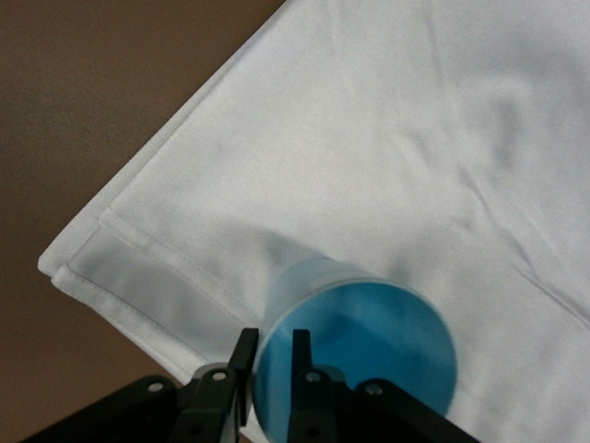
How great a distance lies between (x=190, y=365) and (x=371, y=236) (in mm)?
136

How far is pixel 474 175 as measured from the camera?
22.8cm

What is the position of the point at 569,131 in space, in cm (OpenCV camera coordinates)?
(17.8, -6.2, 23.2)

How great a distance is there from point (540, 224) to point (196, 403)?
0.242 m

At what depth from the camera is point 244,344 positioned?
0.145 meters

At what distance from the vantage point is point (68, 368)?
21.7 cm

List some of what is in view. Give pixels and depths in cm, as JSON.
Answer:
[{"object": "blue cup", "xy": [370, 351], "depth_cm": 19.5}]

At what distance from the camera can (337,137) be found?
215 mm

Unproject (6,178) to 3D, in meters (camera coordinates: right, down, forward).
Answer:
(-0.166, -0.027, 0.202)

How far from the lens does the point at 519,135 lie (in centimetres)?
22.8

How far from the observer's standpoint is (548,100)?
0.227 metres

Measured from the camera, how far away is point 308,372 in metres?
0.120

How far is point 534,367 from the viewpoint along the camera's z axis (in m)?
0.250

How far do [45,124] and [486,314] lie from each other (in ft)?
0.989

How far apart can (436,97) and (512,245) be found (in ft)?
0.362
